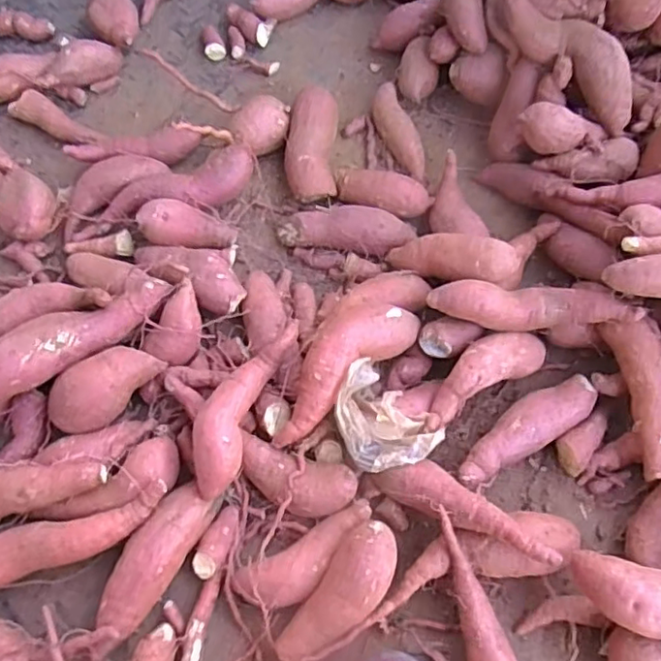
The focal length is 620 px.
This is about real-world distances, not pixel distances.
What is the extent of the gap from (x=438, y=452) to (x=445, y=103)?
1.452 ft

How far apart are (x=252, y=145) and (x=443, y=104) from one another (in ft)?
0.821

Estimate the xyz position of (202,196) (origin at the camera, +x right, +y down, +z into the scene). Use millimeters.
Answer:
(-136, -142, 652)

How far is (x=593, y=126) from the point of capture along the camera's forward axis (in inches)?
24.76

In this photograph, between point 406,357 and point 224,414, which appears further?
point 406,357

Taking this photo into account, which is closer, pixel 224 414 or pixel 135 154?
pixel 224 414

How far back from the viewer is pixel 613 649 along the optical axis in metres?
0.462

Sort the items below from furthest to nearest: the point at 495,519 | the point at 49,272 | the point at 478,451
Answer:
the point at 49,272
the point at 478,451
the point at 495,519

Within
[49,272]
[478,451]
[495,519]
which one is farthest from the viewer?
[49,272]

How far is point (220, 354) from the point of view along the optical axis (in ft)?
1.927

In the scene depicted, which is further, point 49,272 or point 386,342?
point 49,272

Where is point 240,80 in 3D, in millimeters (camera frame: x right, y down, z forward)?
(-113, -315, 779)

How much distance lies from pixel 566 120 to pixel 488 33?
0.153 m

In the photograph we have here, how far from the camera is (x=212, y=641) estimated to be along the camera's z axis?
492 millimetres

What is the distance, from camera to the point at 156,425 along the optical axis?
541 mm

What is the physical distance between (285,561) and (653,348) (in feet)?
1.173

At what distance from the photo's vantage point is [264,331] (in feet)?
1.870

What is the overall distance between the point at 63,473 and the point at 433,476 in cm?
29.5

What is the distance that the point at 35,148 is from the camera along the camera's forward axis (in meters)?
0.744

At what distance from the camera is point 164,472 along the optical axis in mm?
508

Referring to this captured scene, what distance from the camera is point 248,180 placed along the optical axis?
0.683m

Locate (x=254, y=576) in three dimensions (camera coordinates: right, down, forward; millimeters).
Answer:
(-60, 192, 484)

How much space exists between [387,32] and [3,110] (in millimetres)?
479
